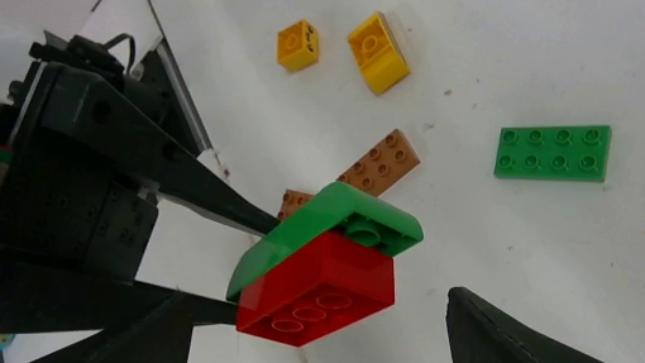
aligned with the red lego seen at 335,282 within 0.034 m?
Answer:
yes
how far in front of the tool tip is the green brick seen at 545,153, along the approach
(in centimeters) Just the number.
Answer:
15.0
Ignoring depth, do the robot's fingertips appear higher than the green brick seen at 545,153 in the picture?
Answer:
no
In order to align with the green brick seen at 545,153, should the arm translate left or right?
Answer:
right
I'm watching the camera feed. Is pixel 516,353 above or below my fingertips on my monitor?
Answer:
below
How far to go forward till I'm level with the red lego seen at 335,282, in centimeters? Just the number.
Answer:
1.6
